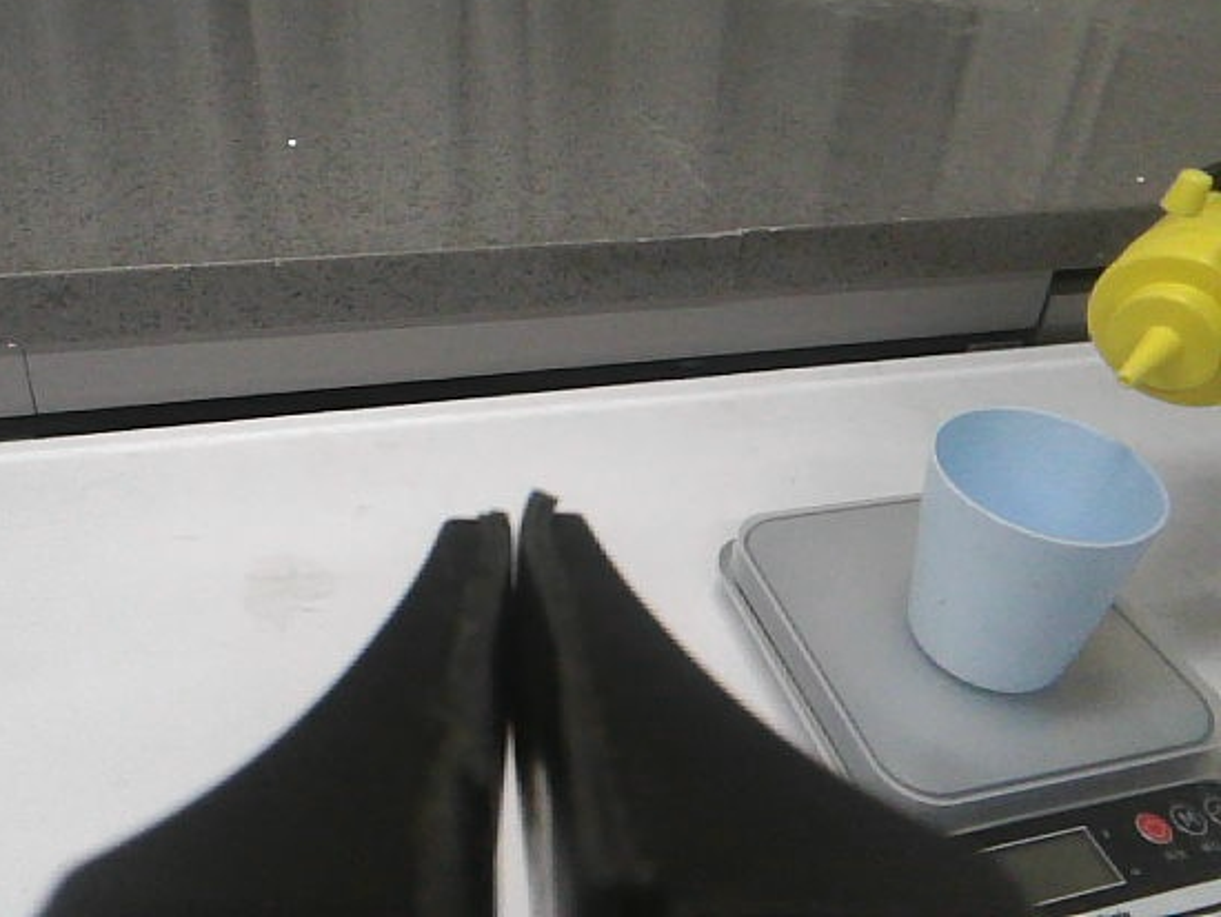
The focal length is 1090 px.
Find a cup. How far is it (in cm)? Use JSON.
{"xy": [1040, 511], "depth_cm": 39.9}
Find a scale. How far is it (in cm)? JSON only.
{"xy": [1084, 782], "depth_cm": 36.9}
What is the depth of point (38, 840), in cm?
37.4
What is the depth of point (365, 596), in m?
0.476
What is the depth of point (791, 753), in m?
0.072
